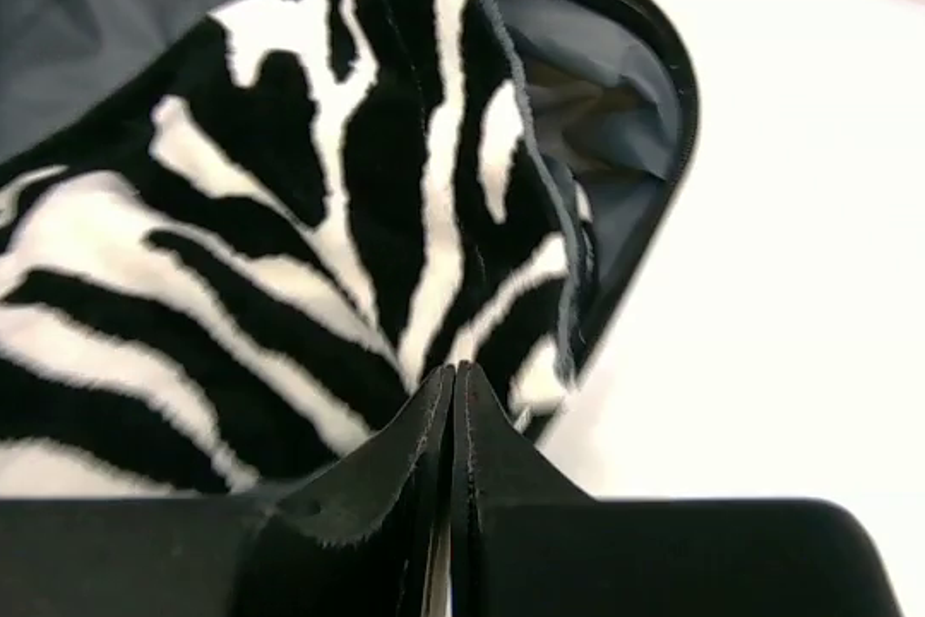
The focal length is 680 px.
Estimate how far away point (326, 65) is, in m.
0.301
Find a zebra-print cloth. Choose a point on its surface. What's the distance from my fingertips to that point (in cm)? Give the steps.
Where the fingertips would meet: pixel (457, 378), depth ≈ 14.9 cm
Zebra-print cloth: pixel (201, 290), depth ≈ 30.4 cm
Ahead = object depth - fingertip depth = 30.4 - 14.9 = 15.5 cm
Right of the fingertips ≈ -12.1 cm
Down from the fingertips ≈ -2.0 cm
Distance = √(ahead² + right² + down²) = √(15.5² + (-12.1)² + (-2.0)²) = 19.8 cm
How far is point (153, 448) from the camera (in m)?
0.287
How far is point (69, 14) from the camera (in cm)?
42.1
